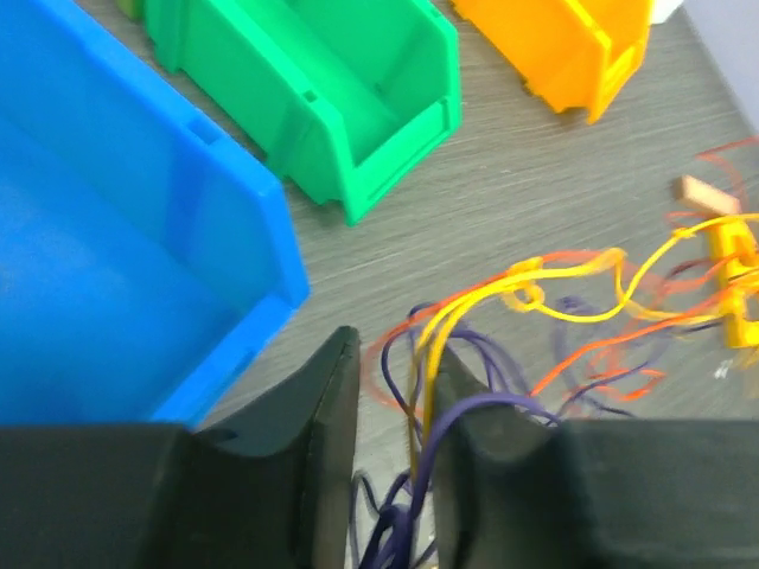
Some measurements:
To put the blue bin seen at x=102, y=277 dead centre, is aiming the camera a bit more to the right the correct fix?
no

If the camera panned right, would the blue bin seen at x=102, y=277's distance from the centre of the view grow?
yes

